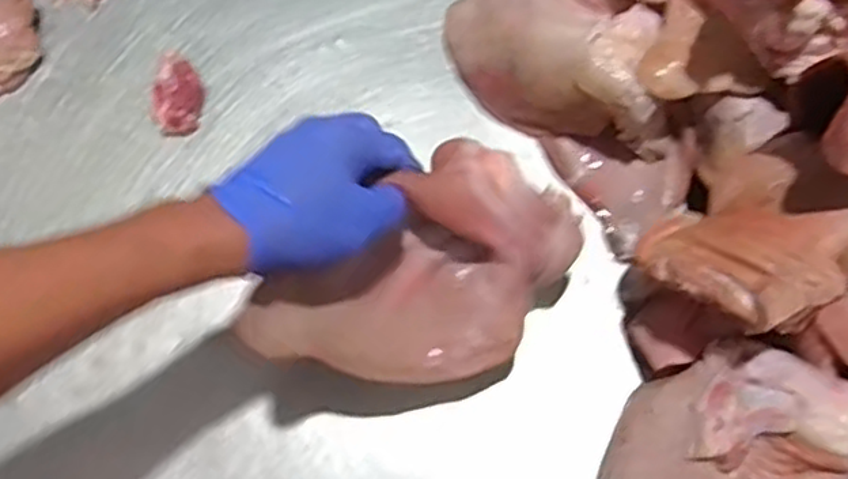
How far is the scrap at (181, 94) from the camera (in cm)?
65.9
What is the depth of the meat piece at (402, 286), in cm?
53.4
